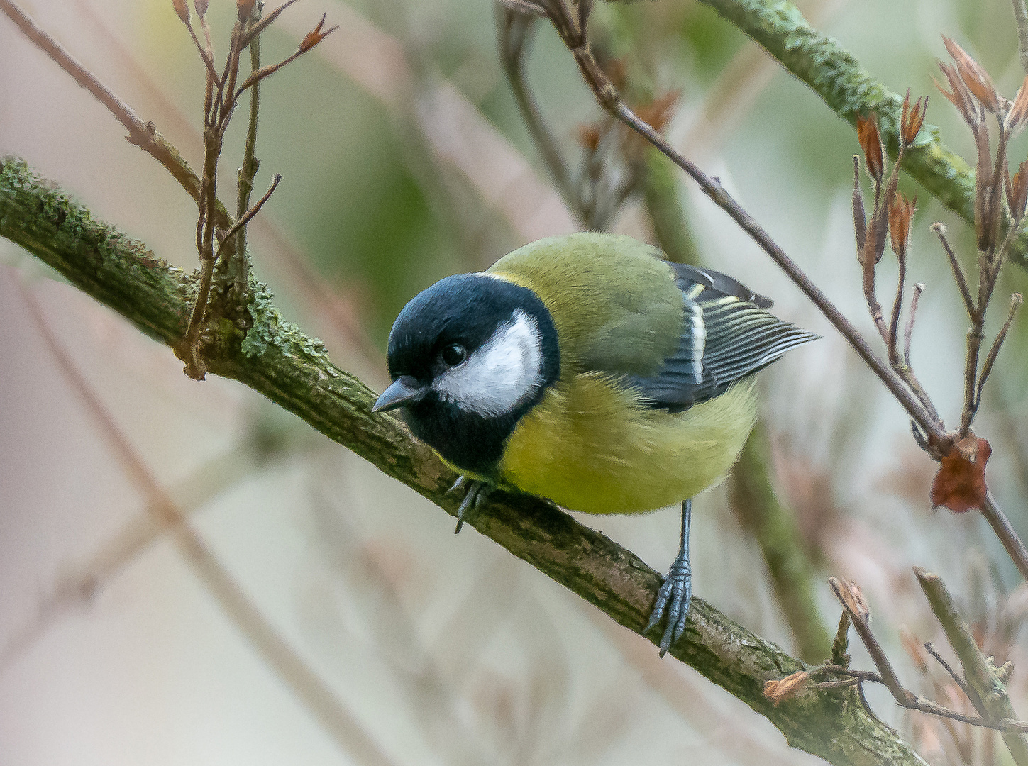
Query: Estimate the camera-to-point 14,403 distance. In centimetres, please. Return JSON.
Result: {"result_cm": 35.3}
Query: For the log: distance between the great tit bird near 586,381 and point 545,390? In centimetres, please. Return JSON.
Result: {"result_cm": 0.9}
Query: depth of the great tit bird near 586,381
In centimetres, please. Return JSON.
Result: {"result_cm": 26.8}
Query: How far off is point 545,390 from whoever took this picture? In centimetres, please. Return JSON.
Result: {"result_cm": 26.7}
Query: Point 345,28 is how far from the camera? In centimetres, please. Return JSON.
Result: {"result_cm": 35.5}
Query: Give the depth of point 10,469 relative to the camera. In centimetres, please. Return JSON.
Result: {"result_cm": 35.4}
